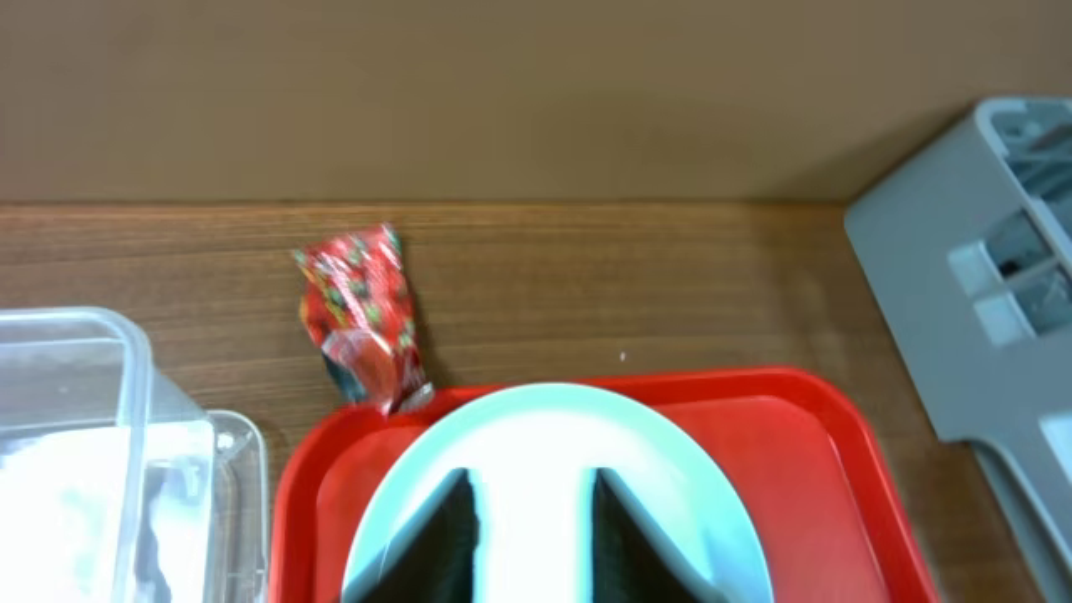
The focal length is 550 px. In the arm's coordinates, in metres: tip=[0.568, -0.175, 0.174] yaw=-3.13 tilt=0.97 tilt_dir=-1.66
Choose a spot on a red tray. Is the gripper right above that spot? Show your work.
Red tray: pixel (767, 417)
Where the gripper would land: (479, 560)
Offset right in the image ~ 0.155 m
Offset up in the image ~ 0.073 m
Image right, in the arm's axes = (cos(yaw), sin(yaw)) = (cos(-3.13), sin(-3.13)) = (-1.000, -0.012)
Image up, in the arm's axes = (-sin(yaw), cos(yaw)) = (0.012, -1.000)
Move = offset right * image right + offset up * image up = 0.155 * (-1.000, -0.012) + 0.073 * (0.012, -1.000) = (-0.154, -0.075) m
Target = tip + move = (0.568, -0.175) + (-0.154, -0.075) = (0.414, -0.250) m
Distance to move = sqrt((-0.154)**2 + (-0.075)**2) = 0.171 m
Lined up (within 0.02 m)? 0.171 >= 0.02, so no
